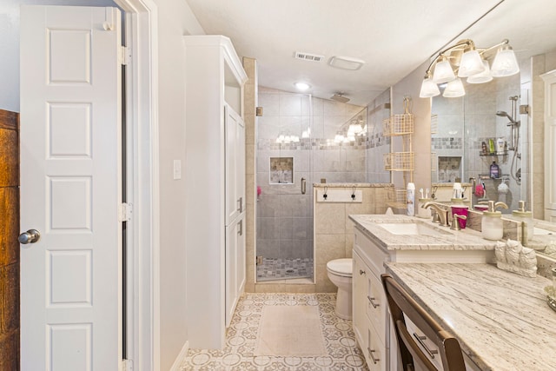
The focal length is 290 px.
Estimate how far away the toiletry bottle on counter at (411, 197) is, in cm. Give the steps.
Edges: (411, 182), (411, 216)
Actual span ≈ 26.8 cm
Apparent span = 216 − 182 = 34 px
Depth = focal length × actual span ÷ apparent span = 290 × 26.8 ÷ 34 = 228.6 cm
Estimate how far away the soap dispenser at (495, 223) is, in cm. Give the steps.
Edges: (497, 201), (491, 240)
Actual span ≈ 19.2 cm
Apparent span = √((497 − 491)² + (240 − 201)²) = 39 px
Depth = focal length × actual span ÷ apparent span = 290 × 19.2 ÷ 39 = 142.8 cm
